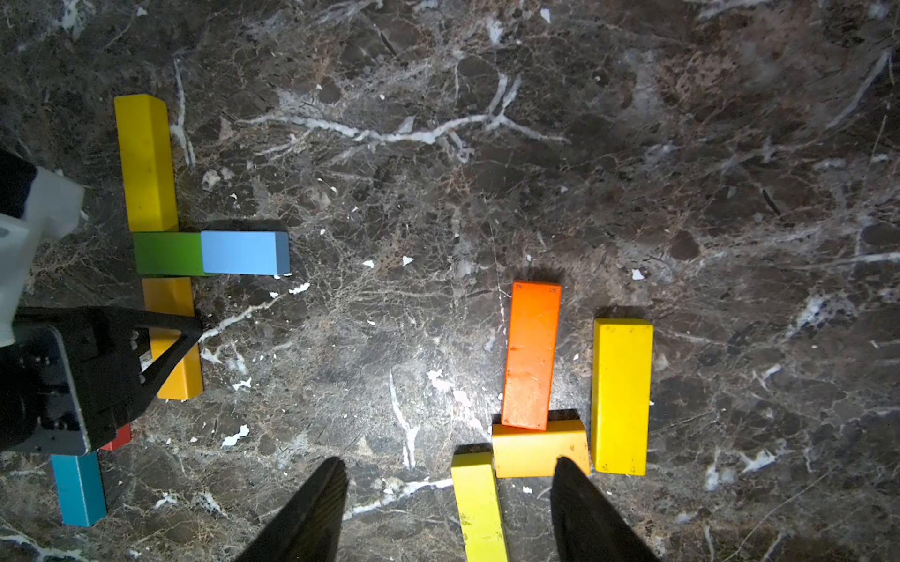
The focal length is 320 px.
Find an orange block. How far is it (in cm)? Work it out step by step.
Location: (529, 354)
Endpoints: (524, 427), (537, 282)
Size in the image = √((537 - 524)² + (427 - 282)²) = 146 px
Actual size ≈ 8.9 cm
Distance from the camera = focal length · actual size / size in the image = 320 · 8.9 / 146 = 19.5 cm
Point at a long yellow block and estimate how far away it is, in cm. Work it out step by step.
Location: (526, 449)
Endpoints: (493, 452), (587, 447)
Size in the image = √((587 - 493)² + (452 - 447)²) = 94 px
Actual size ≈ 6.0 cm
Distance from the camera = focal length · actual size / size in the image = 320 · 6.0 / 94 = 20.4 cm
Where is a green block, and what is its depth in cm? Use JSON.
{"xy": [167, 252], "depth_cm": 23.5}
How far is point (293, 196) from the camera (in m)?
0.230
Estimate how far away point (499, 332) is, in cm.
21.7
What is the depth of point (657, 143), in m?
0.188
